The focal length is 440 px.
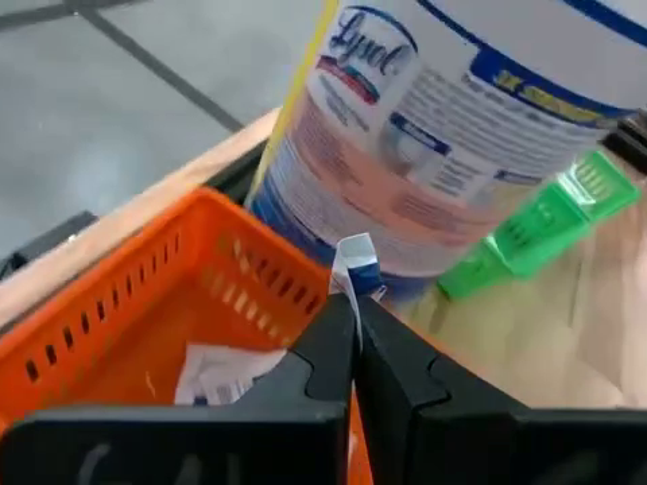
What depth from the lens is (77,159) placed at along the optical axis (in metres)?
1.289

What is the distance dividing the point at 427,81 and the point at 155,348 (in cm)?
15.1

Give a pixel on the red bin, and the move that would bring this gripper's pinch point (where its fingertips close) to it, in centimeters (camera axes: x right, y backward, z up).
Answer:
[85,352], offset (-9.5, -4.6, -2.0)

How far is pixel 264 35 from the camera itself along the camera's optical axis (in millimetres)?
2118

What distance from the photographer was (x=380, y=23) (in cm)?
12.1

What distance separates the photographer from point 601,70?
0.364ft

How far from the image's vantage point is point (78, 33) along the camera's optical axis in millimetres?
1619

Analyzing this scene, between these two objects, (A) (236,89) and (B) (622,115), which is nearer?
(B) (622,115)

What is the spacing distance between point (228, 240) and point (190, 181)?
77mm

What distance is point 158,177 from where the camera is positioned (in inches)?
53.79

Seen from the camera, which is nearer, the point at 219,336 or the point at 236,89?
the point at 219,336

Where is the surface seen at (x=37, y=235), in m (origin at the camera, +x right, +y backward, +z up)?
(-0.740, -1.108, 0.019)

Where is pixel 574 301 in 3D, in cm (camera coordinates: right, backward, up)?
(19.4, -33.7, -4.5)

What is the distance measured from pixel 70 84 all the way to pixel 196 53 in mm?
553

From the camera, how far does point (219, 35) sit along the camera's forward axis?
77.75 inches

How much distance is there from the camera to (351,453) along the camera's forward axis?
18.9cm

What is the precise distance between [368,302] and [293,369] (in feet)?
0.124

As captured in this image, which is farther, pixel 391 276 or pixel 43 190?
pixel 43 190
